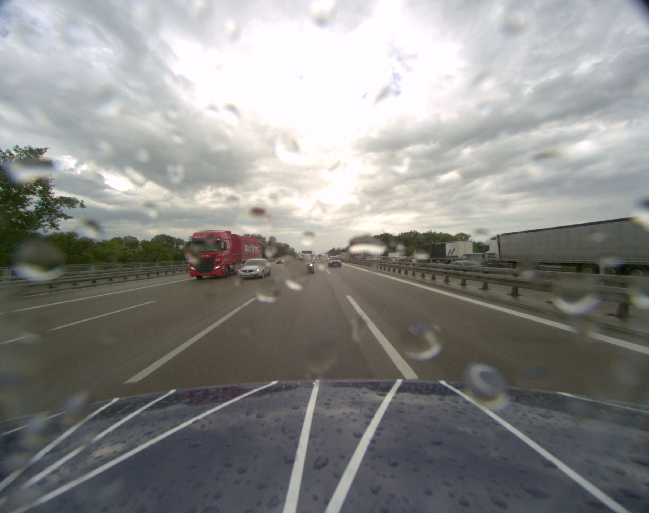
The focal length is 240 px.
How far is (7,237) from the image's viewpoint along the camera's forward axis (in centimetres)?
2063

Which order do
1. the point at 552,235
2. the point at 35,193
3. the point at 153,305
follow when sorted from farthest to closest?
the point at 35,193 > the point at 552,235 > the point at 153,305

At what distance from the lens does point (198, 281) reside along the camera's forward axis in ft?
56.4

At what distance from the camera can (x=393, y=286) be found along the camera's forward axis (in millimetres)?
12360

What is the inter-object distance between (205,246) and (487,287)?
18.7 m

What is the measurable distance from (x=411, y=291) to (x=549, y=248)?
18.1 metres

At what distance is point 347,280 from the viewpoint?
626 inches

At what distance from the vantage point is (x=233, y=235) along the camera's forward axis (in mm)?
22894

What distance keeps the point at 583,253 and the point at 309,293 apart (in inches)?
818

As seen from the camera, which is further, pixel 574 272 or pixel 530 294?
pixel 574 272

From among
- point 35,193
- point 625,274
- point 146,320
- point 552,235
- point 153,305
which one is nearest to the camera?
point 146,320

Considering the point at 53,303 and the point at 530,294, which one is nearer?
the point at 530,294

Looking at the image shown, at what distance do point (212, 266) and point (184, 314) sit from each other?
11.7 meters

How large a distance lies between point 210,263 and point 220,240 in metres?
1.80

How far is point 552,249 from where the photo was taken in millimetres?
20515

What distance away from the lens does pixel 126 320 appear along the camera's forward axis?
21.6ft

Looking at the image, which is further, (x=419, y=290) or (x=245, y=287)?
(x=245, y=287)

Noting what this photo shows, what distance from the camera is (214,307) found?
8.16 m

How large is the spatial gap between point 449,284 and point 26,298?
2060cm

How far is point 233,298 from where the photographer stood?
32.0 feet

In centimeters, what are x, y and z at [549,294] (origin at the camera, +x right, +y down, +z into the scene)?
(572, 98, 635)

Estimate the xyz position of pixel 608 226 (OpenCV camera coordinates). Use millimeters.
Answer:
(18826, -1980, 16651)

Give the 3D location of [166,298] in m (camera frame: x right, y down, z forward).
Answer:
(-6.93, 1.82, 10.31)
